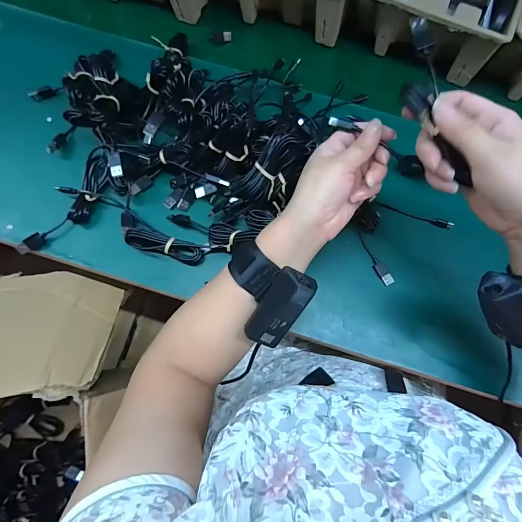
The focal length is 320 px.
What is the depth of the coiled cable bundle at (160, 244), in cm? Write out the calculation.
Edges: (124, 234), (205, 258)
Real size: about 10.4 cm
Apparent size = sqrt((205 - 124)^2 + (258 - 234)^2) = 84 px
Distance from the camera = focal length * real size / apparent size = 320 * 10.4 / 84 = 39.6 cm
